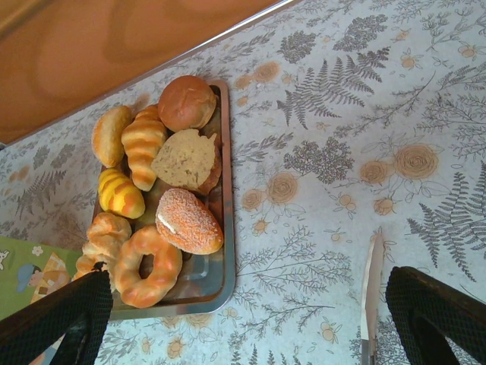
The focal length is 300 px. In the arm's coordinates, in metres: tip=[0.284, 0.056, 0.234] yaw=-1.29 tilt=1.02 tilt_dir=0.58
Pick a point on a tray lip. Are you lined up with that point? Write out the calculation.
Tray lip: pixel (222, 296)
Going straight down, the gripper lands at: (353, 318)
Error right in the picture ≈ -0.136 m
Error up in the picture ≈ 0.028 m
Picture right, in the arm's axes = (cos(yaw), sin(yaw)) = (cos(-1.29), sin(-1.29)) = (0.277, -0.961)
Picture up, in the arm's axes = (-sin(yaw), cos(yaw)) = (0.961, 0.277)
Move = error right · picture right + error up · picture up = -0.136 · (0.277, -0.961) + 0.028 · (0.961, 0.277) = (-0.011, 0.138) m
Target = tip + move = (0.284, 0.056) + (-0.011, 0.138) = (0.273, 0.194) m
Length of the move = √((-0.011)² + 0.138²) = 0.138 m
Lined up (within 0.02 m)? 0.138 ≥ 0.02, so no
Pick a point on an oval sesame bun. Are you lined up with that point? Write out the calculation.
Oval sesame bun: pixel (186, 223)
Going straight down, the gripper lands at: (353, 318)
Error right in the picture ≈ -0.161 m
Error up in the picture ≈ 0.105 m
Picture right, in the arm's axes = (cos(yaw), sin(yaw)) = (cos(-1.29), sin(-1.29)) = (0.277, -0.961)
Picture up, in the arm's axes = (-sin(yaw), cos(yaw)) = (0.961, 0.277)
Move = error right · picture right + error up · picture up = -0.161 · (0.277, -0.961) + 0.105 · (0.961, 0.277) = (0.056, 0.184) m
Target = tip + move = (0.284, 0.056) + (0.056, 0.184) = (0.340, 0.240) m
Length of the move = √(0.056² + 0.184²) = 0.192 m
Lined up (within 0.02 m)? 0.192 ≥ 0.02, so no
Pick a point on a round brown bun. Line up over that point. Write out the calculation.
Round brown bun: pixel (187, 99)
Going straight down, the gripper lands at: (353, 318)
Error right in the picture ≈ -0.173 m
Error up in the picture ≈ 0.296 m
Picture right, in the arm's axes = (cos(yaw), sin(yaw)) = (cos(-1.29), sin(-1.29)) = (0.277, -0.961)
Picture up, in the arm's axes = (-sin(yaw), cos(yaw)) = (0.961, 0.277)
Move = error right · picture right + error up · picture up = -0.173 · (0.277, -0.961) + 0.296 · (0.961, 0.277) = (0.237, 0.248) m
Target = tip + move = (0.284, 0.056) + (0.237, 0.248) = (0.521, 0.304) m
Length of the move = √(0.237² + 0.248²) = 0.343 m
Already lined up (within 0.02 m)? 0.343 ≥ 0.02, so no
